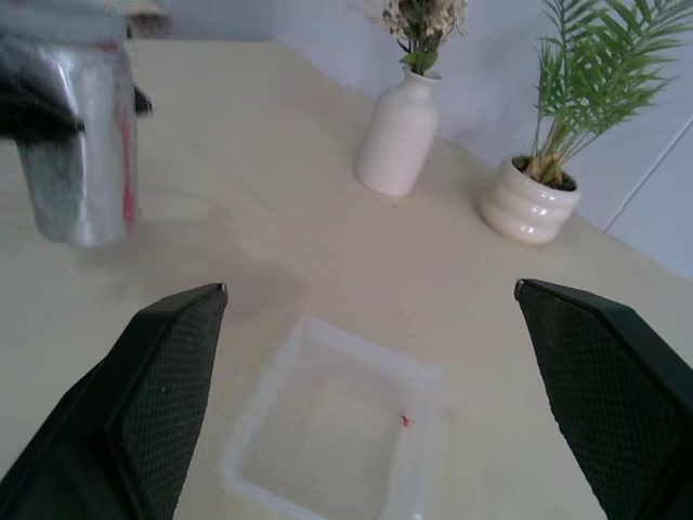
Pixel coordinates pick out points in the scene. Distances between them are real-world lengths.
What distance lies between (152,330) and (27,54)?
19.7cm

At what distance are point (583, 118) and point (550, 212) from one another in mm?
105

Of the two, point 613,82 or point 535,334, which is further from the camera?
point 613,82

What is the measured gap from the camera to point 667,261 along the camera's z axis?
1.890ft

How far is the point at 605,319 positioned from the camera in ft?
0.238

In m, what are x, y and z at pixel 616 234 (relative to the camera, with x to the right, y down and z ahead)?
(0.390, -0.028, 0.605)

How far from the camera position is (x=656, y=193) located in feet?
1.825

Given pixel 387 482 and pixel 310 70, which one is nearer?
pixel 387 482

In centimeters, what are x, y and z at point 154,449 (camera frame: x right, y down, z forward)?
(-2.8, 2.9, 6.4)

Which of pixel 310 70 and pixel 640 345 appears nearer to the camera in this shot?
pixel 640 345

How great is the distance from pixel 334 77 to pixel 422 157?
0.396 m

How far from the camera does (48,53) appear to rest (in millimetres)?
195

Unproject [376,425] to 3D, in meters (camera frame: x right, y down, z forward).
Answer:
(0.022, 0.113, 0.282)

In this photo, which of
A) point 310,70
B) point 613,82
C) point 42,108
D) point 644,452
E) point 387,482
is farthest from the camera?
point 310,70

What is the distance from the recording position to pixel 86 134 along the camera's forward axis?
0.219 metres

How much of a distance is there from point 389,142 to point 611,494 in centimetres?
45.2

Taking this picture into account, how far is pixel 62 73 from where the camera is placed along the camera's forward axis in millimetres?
200

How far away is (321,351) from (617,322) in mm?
256

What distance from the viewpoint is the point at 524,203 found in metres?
0.489

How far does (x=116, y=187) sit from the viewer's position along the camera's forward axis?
24.5 cm

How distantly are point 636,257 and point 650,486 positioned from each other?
2.054 ft

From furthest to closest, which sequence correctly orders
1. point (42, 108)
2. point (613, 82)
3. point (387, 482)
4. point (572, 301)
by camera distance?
point (613, 82) > point (387, 482) > point (42, 108) > point (572, 301)

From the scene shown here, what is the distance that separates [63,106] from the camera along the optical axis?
0.208 m
